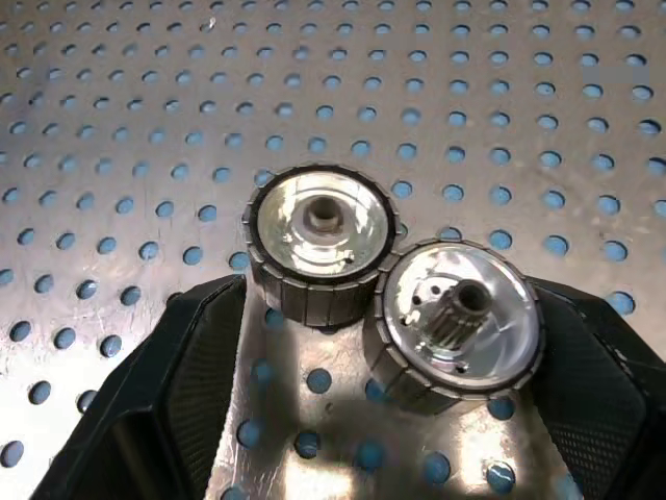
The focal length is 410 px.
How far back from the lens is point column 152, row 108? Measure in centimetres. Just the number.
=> 15.4
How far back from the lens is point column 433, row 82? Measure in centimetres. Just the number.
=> 14.8
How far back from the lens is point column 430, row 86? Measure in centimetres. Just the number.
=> 14.7
